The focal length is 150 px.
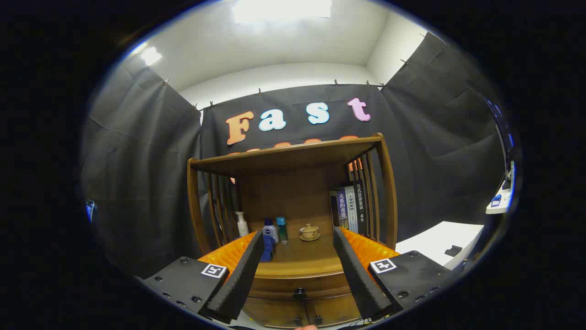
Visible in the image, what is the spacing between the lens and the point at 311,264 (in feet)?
1.225

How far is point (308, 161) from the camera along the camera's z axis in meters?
0.527

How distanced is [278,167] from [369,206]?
1.260 feet

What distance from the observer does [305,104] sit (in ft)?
4.276

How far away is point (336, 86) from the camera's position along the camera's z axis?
4.471 feet

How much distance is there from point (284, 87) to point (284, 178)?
51.81 inches

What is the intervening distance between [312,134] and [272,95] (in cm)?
66.0

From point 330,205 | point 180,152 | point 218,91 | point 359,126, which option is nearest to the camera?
point 330,205

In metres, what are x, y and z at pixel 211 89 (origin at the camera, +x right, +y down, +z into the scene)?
(-1.165, -1.201, 1.469)

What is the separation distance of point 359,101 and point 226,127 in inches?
54.03

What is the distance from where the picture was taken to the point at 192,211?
329 millimetres

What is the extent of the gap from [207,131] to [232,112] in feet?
1.083

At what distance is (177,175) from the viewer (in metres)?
0.795

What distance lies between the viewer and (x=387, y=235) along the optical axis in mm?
302

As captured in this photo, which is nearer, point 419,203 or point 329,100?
point 419,203

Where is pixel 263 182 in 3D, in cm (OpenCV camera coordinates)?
(-16.4, 9.0, 71.6)

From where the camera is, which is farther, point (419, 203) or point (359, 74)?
point (359, 74)

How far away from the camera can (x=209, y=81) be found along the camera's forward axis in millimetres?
1529

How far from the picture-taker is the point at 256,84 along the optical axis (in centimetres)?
147.2

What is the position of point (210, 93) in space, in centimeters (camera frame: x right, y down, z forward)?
(-113.2, -108.6, 144.0)

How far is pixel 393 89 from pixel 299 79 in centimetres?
114.6

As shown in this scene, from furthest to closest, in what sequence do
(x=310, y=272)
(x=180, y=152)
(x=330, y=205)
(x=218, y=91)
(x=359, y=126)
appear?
(x=218, y=91), (x=359, y=126), (x=180, y=152), (x=330, y=205), (x=310, y=272)

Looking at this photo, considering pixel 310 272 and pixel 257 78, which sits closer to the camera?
pixel 310 272
